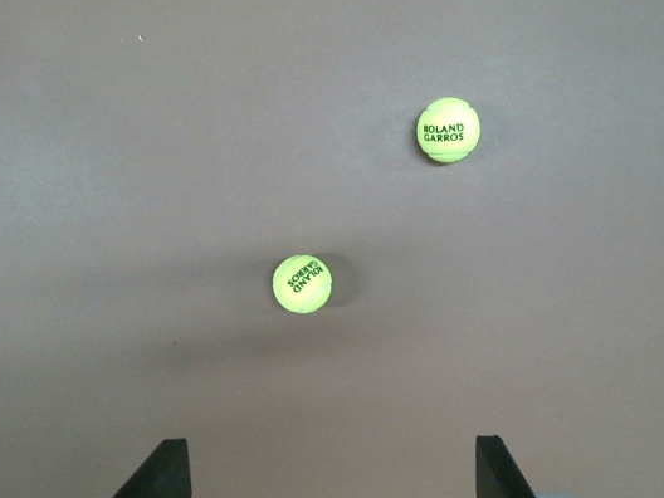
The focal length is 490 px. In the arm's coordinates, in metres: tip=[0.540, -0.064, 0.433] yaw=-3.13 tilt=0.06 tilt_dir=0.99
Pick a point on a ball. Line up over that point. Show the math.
Ball: pixel (447, 131)
Spot straight below the gripper: (363, 259)
Gap right in the image ≈ 0.091 m
Gap up in the image ≈ 0.143 m
Image right, in the arm's axes = (cos(yaw), sin(yaw)) = (cos(-3.13), sin(-3.13)) = (-1.000, -0.012)
Image up, in the arm's axes = (-sin(yaw), cos(yaw)) = (0.012, -1.000)
Move = gap right × image right + gap up × image up = 0.091 × (-1.000, -0.012) + 0.143 × (0.012, -1.000) = (-0.089, -0.144) m
New position = tip + move = (0.540, -0.064) + (-0.089, -0.144) = (0.451, -0.208) m
Distance to move = √((-0.089)² + (-0.144)²) = 0.169 m
Lined up already (within 0.02 m)? 0.169 ≥ 0.02, so no
